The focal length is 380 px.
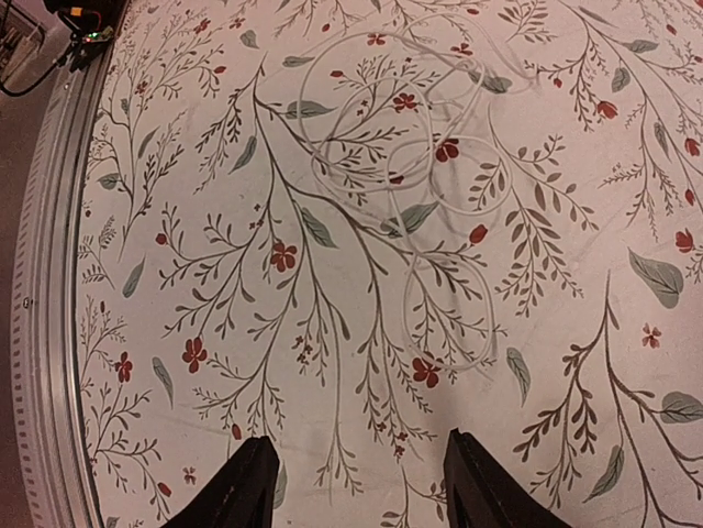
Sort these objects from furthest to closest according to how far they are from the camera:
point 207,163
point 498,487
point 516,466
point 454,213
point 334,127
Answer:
point 207,163 → point 334,127 → point 454,213 → point 516,466 → point 498,487

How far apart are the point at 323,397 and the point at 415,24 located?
8.64 inches

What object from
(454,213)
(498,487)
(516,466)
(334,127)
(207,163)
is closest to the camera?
(498,487)

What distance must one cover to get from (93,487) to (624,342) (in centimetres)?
33.0

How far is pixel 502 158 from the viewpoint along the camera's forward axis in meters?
0.164

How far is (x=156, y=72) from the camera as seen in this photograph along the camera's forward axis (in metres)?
0.273

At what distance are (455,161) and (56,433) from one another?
33.9 centimetres

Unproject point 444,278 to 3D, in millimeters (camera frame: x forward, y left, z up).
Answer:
(159, -40, -7)

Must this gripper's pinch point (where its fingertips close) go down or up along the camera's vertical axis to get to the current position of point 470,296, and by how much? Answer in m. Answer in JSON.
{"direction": "up", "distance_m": 0.038}

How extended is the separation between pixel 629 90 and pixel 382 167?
0.148 meters

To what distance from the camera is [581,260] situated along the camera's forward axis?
0.143 meters

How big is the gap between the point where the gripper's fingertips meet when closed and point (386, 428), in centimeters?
6.1

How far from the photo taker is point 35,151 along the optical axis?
325 millimetres

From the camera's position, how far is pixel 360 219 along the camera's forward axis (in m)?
0.178

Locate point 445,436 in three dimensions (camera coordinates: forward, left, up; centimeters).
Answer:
(14.2, -3.9, -7.3)

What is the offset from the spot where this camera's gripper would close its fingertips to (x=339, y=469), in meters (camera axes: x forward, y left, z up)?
(0.057, 0.007, -0.040)

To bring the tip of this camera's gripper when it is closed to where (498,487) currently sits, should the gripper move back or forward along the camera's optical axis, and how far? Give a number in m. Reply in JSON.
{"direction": "back", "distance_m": 0.030}

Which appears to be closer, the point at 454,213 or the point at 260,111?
the point at 454,213

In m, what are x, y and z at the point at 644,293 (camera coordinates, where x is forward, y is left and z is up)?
(0.130, -0.128, -0.014)

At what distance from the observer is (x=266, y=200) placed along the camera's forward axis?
197mm

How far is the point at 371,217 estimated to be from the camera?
0.167 m

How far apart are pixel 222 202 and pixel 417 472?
6.82 inches

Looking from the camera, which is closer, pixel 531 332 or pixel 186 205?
pixel 531 332

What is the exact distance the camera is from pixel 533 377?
0.451 ft

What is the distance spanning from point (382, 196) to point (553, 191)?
0.081 meters

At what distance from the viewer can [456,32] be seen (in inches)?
7.51
